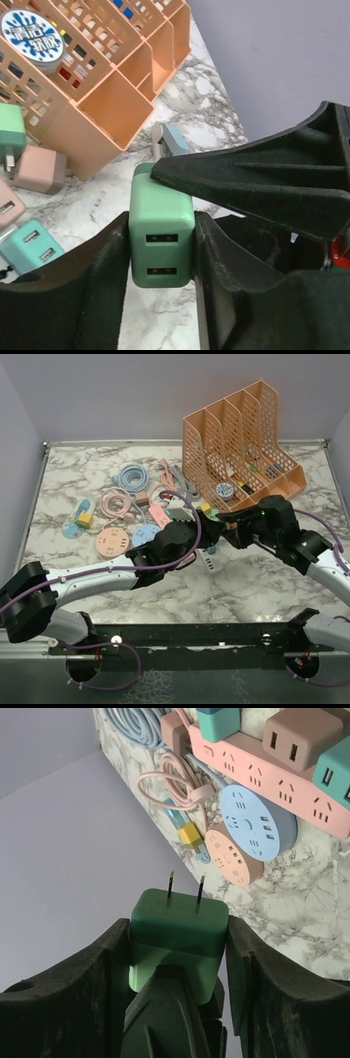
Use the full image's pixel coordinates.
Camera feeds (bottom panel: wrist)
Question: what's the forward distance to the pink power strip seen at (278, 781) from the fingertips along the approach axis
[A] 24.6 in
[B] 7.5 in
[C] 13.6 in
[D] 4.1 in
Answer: B

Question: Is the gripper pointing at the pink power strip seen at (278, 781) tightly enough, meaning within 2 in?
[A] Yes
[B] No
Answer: B

